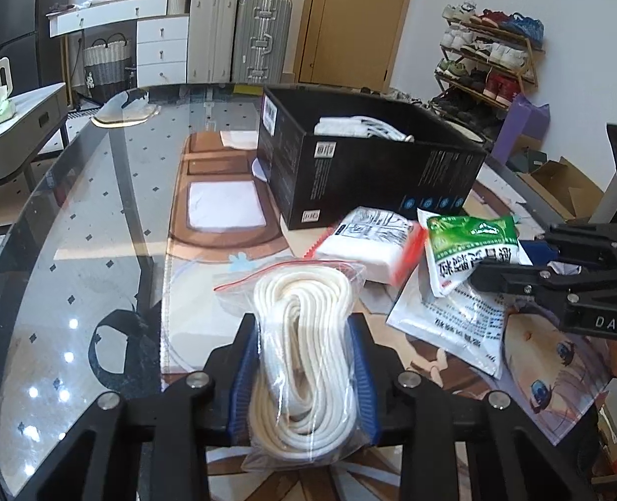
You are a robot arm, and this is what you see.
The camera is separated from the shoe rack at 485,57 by 122 centimeters.
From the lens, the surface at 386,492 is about 10 centimeters away.
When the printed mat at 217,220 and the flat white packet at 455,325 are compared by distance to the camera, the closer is the flat white packet.
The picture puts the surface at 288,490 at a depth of 10 centimeters.
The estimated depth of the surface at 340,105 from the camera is 28 centimeters.
